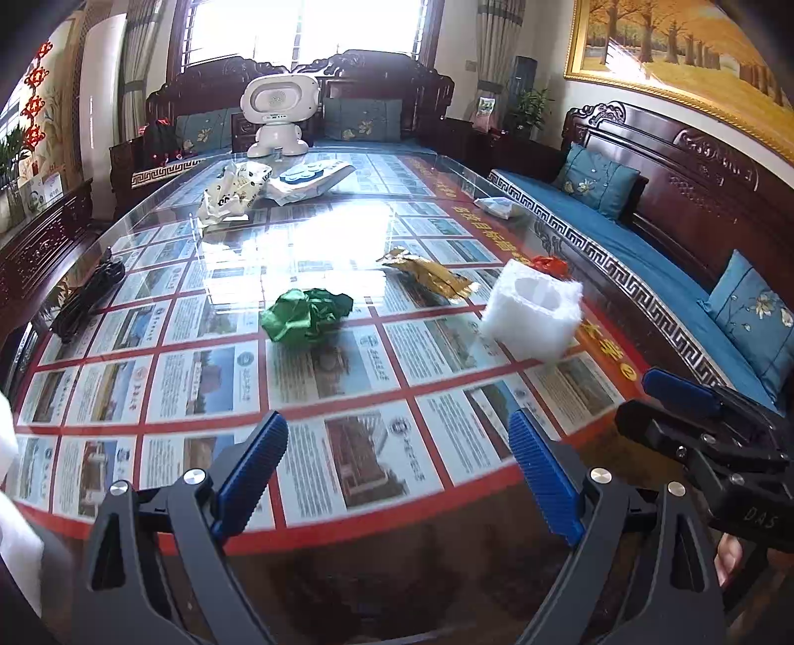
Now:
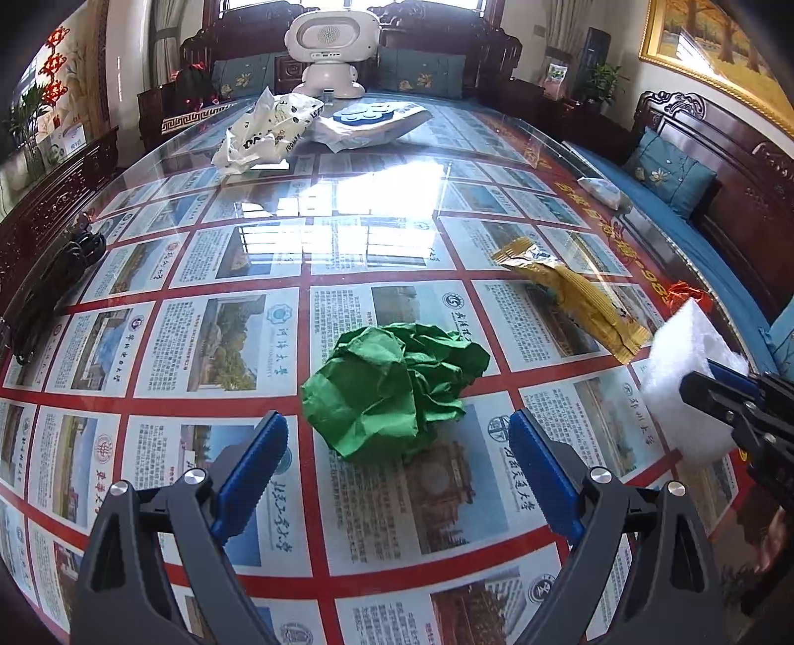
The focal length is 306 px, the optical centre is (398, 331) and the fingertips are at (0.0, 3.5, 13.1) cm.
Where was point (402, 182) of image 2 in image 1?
[327, 225]
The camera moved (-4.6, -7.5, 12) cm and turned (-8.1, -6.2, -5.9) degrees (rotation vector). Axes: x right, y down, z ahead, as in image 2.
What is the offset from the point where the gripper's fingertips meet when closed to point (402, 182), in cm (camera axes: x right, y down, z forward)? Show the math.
In image 1: (327, 225)
Lens distortion: too large to triangulate
Estimated depth: about 28.5 cm
Right of the camera: about 0.4 cm
Down from the camera: about -15.1 cm
From the fingertips = (right, down, depth) - fingertips = (0.4, -15.1, 28.5) - (0.0, 3.5, 13.1) = (0.4, -18.6, 15.4) cm
Between the fingers? no
